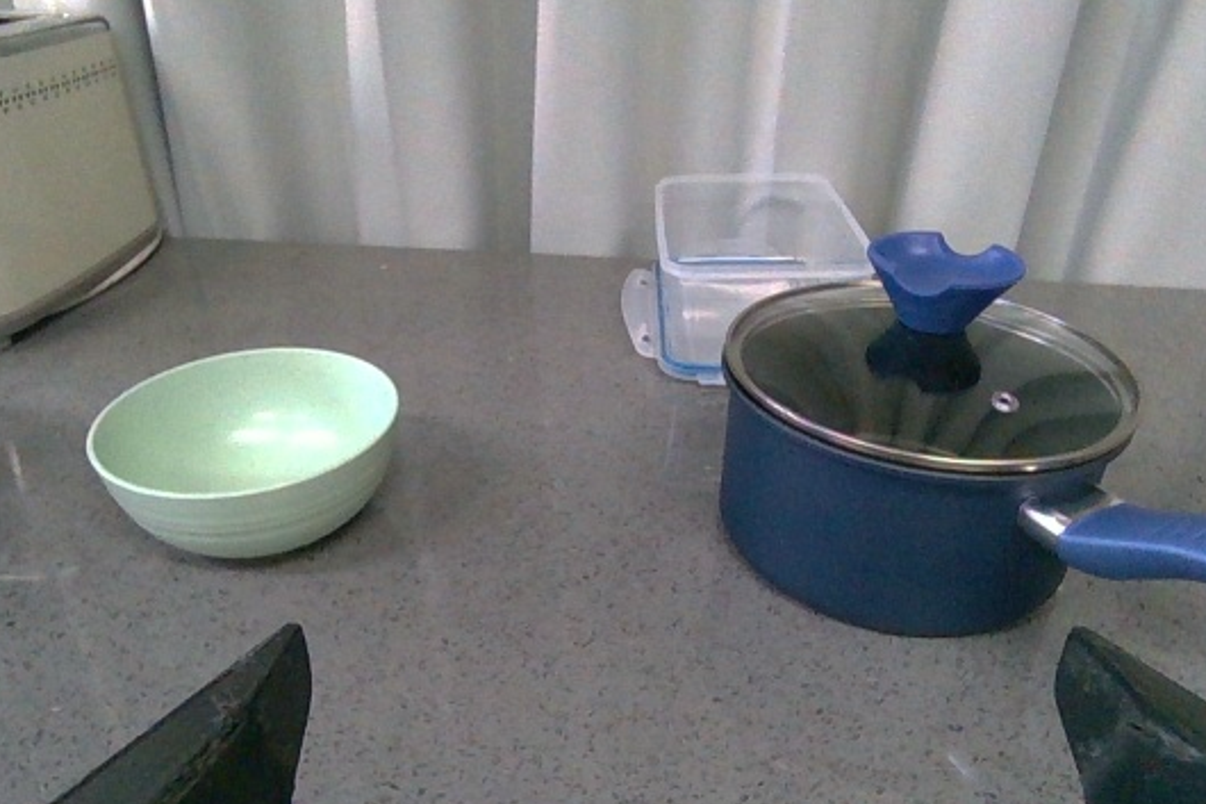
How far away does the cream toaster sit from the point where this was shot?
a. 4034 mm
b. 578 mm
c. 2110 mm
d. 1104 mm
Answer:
b
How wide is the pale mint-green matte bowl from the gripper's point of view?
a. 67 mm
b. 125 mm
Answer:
b
